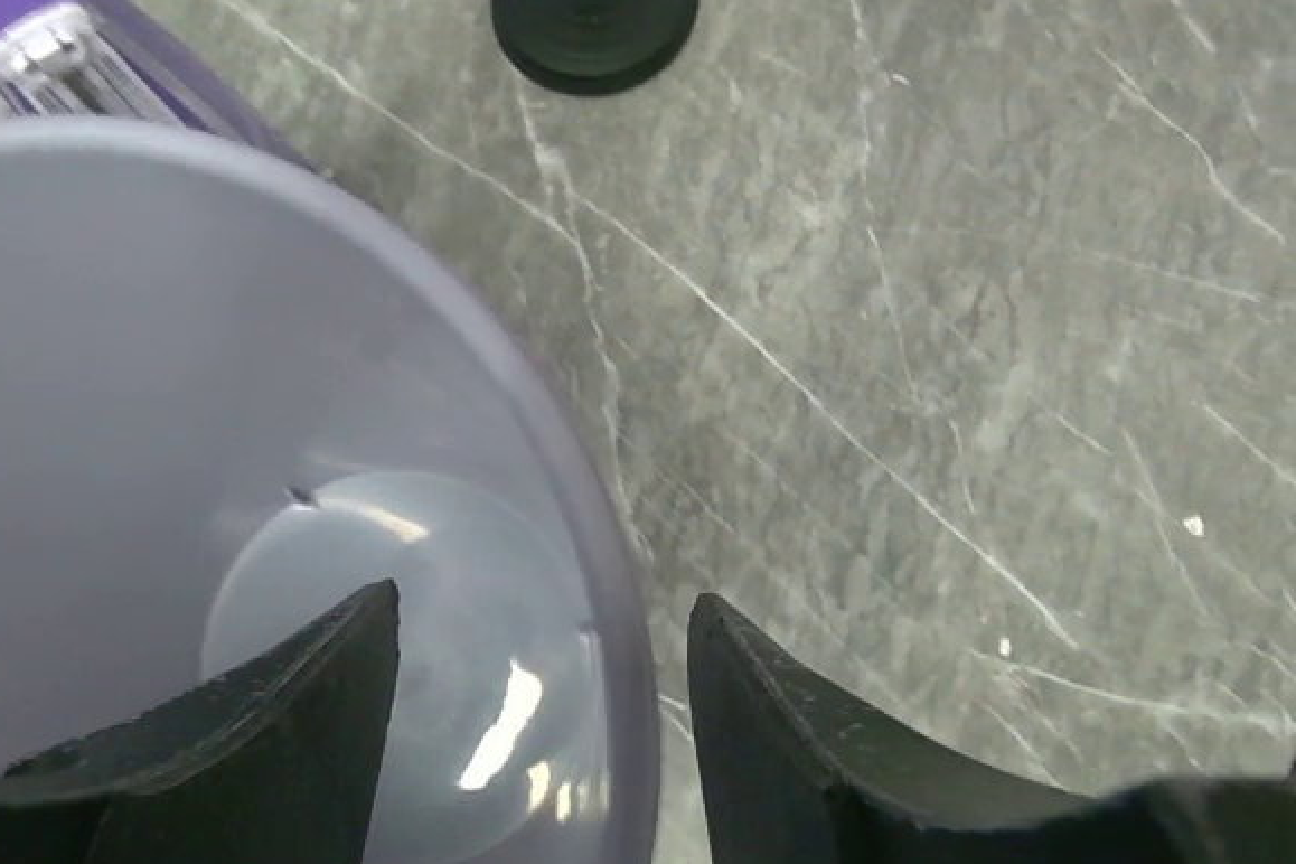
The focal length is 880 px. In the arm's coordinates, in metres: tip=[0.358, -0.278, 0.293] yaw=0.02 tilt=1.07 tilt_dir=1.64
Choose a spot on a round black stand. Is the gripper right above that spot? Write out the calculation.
Round black stand: pixel (583, 27)
Spot straight below the gripper: (616, 646)
Error right in the image ≈ -0.017 m
Error up in the image ≈ 0.314 m
Image right, in the arm's axes = (cos(yaw), sin(yaw)) = (cos(0.02), sin(0.02)) = (1.000, 0.020)
Image up, in the arm's axes = (-sin(yaw), cos(yaw)) = (-0.020, 1.000)
Move = error right · image right + error up · image up = -0.017 · (1.000, 0.020) + 0.314 · (-0.020, 1.000) = (-0.023, 0.314) m
Target = tip + move = (0.358, -0.278) + (-0.023, 0.314) = (0.335, 0.036) m
Length of the move = √((-0.023)² + 0.314²) = 0.315 m
Lined up (within 0.02 m)? 0.315 ≥ 0.02, so no
